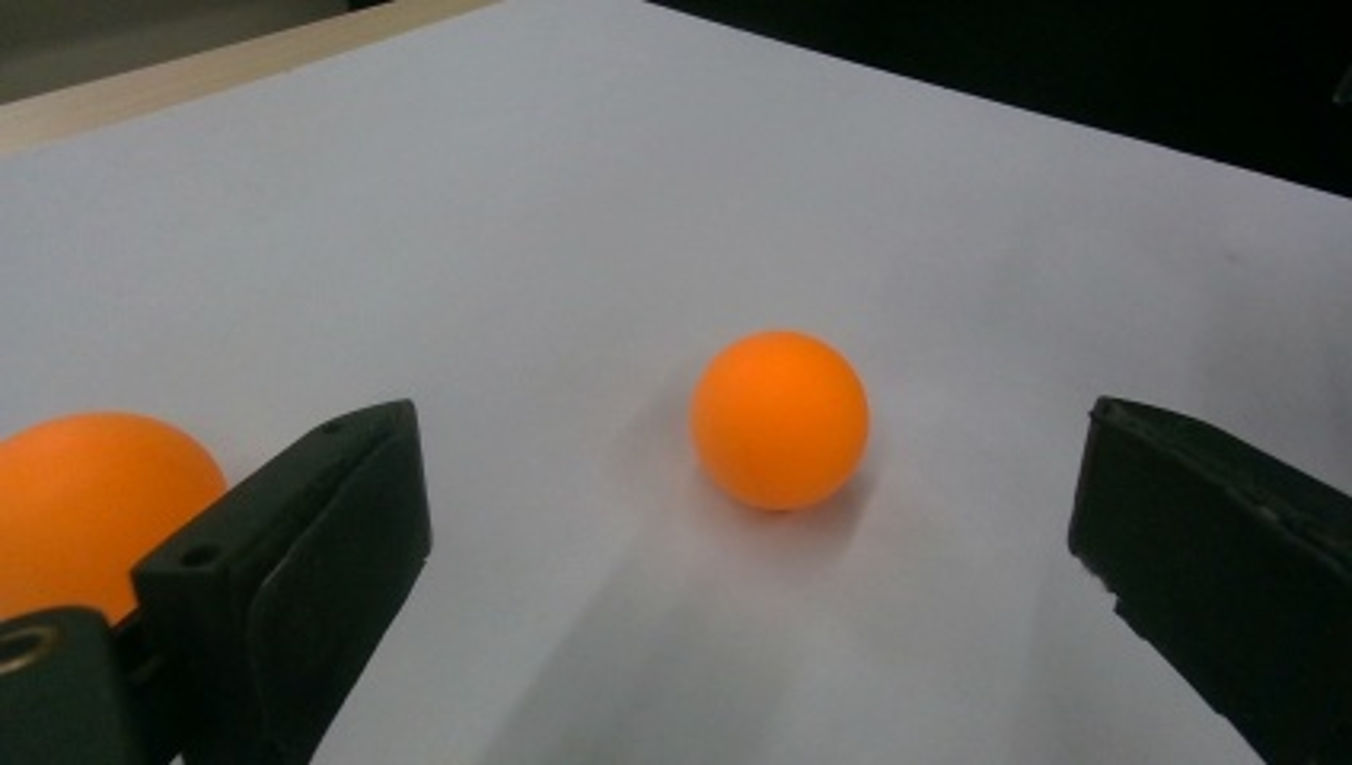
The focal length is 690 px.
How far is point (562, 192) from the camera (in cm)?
25.9
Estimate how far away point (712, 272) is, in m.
0.231
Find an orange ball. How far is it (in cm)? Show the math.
Position in the image: (782, 403)
Edge pixels: (778, 333), (778, 508)
Size in pixels = 508 - 333 = 175 px
Physical size ≈ 3.8 cm
Distance from the camera = focal length · physical size / size in pixels = 690 · 3.8 / 175 = 15.0 cm
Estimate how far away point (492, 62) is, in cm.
33.6
